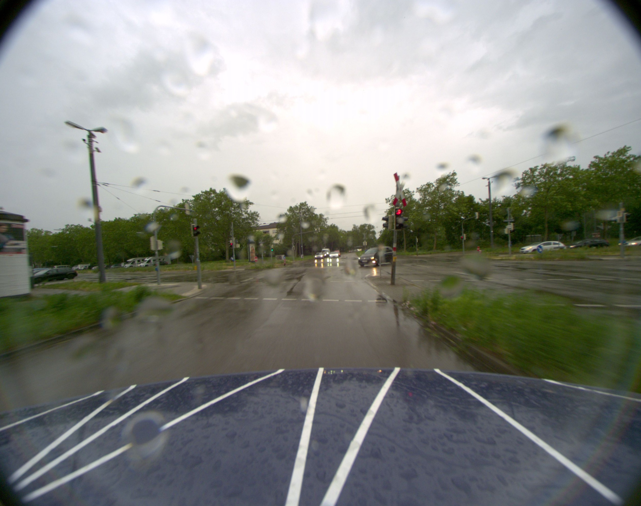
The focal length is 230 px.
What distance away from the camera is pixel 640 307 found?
5.35 meters

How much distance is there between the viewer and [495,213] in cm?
4251

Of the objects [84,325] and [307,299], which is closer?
[84,325]

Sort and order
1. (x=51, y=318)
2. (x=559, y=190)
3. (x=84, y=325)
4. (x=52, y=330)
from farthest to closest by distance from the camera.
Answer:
(x=559, y=190) > (x=51, y=318) > (x=84, y=325) > (x=52, y=330)

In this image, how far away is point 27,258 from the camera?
11172mm

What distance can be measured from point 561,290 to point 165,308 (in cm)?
1280

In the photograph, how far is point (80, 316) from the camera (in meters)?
4.98

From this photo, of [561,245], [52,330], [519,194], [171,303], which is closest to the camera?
[52,330]

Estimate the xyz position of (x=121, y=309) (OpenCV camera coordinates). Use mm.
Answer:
(-5466, 1473, 6148)

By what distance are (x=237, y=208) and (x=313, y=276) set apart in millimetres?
41451

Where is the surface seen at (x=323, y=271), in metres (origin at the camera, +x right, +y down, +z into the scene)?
(0.12, 1.27, 18.08)

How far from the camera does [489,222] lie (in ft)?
143

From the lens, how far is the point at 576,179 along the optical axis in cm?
3213

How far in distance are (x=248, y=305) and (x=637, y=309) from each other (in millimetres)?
9889

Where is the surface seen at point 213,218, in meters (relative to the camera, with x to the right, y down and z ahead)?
(-22.98, -7.98, 47.83)

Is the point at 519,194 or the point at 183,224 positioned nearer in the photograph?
the point at 519,194

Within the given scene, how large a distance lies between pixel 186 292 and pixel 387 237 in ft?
195

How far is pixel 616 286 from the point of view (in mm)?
7344

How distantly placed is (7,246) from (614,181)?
200 ft

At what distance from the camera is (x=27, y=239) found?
1127 cm

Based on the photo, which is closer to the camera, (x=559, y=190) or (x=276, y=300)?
(x=276, y=300)

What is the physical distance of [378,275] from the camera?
1324 cm

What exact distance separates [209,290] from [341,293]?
266 inches
